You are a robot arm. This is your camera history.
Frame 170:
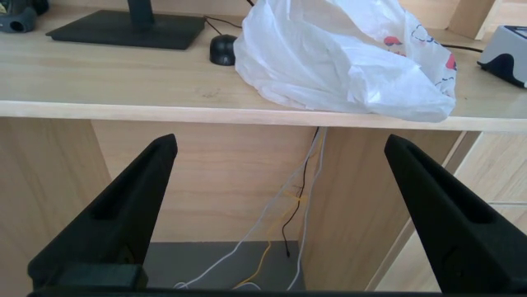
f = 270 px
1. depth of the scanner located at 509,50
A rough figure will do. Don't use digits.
Forty-three centimetres.
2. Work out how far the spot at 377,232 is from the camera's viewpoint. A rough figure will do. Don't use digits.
Fifty-five centimetres.
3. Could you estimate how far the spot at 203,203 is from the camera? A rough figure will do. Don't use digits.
Ninety-eight centimetres.
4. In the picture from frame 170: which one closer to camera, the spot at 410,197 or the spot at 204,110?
The spot at 410,197.
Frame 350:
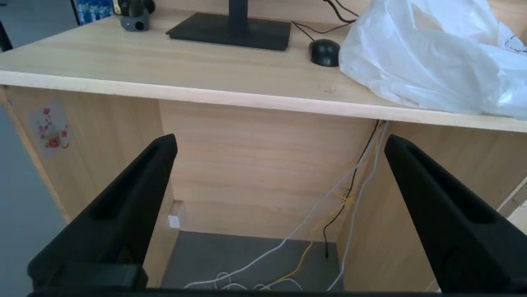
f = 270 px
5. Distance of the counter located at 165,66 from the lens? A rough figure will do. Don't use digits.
Thirty-eight centimetres.
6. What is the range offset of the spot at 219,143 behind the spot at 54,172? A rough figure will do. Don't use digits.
Forty-four centimetres.
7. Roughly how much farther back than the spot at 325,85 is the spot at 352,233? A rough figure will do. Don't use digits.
Sixty-two centimetres.
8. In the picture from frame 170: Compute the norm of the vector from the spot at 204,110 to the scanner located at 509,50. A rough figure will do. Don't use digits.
Forty-nine centimetres.
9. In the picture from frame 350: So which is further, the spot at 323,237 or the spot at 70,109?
The spot at 323,237.
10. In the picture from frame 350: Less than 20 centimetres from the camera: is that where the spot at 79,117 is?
No.
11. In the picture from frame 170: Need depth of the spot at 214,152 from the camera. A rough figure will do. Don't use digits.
Eighty-five centimetres.
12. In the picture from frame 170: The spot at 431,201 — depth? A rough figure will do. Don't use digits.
Ten centimetres.
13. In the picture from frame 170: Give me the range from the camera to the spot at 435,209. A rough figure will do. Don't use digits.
Nine centimetres.
